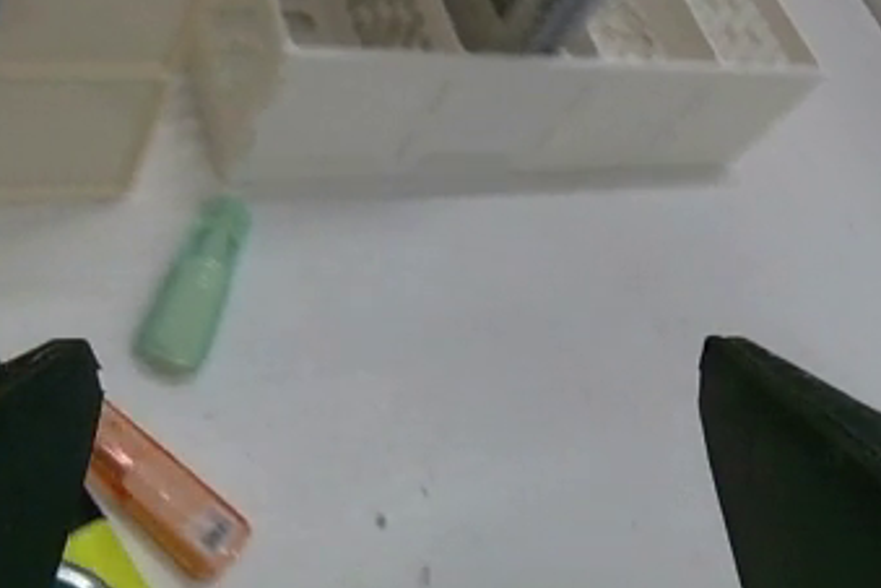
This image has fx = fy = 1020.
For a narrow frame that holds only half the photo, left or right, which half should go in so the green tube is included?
left
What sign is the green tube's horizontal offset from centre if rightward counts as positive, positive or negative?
negative
